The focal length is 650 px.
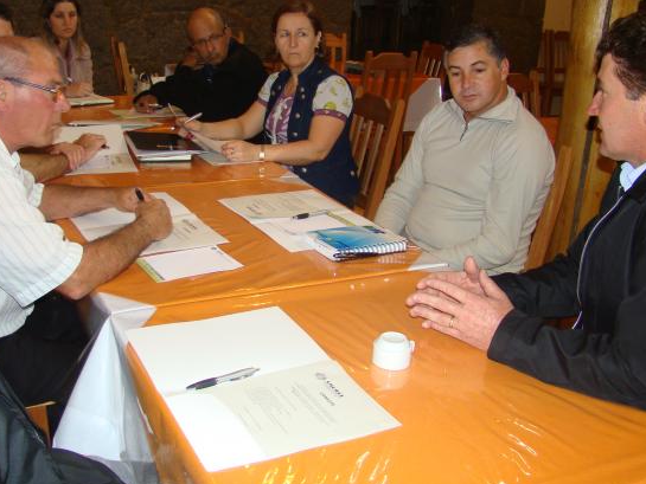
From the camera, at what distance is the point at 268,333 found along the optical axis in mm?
1139

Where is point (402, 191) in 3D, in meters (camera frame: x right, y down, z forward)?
(0.27, -0.18, 2.24)

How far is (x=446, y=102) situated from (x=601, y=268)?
3.62ft

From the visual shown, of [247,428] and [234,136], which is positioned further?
[234,136]

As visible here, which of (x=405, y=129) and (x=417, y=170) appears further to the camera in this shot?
(x=405, y=129)

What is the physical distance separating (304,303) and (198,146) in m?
1.46

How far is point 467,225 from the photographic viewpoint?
6.64 ft

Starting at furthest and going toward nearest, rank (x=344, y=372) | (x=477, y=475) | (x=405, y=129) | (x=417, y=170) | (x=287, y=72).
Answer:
(x=405, y=129) > (x=287, y=72) > (x=417, y=170) > (x=344, y=372) > (x=477, y=475)

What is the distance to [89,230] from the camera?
1674 mm

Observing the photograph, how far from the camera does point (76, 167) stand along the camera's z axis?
2271 millimetres

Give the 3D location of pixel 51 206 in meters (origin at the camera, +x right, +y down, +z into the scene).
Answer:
(-0.75, -0.10, 1.77)

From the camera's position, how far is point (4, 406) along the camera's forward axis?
2.82ft

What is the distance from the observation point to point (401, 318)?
124 centimetres

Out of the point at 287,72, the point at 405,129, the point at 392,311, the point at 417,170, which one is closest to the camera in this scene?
the point at 392,311

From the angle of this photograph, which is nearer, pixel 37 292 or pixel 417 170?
pixel 37 292

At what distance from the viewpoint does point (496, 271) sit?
77.1 inches

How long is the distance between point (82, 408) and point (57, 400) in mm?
483

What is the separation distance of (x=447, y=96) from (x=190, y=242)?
2346mm

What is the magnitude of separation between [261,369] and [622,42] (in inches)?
33.1

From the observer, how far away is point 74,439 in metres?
1.17

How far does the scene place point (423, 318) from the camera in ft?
3.99

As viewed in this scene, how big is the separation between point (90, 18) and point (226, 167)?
3730 mm

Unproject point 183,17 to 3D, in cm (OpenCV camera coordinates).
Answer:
(-123, -198, 564)
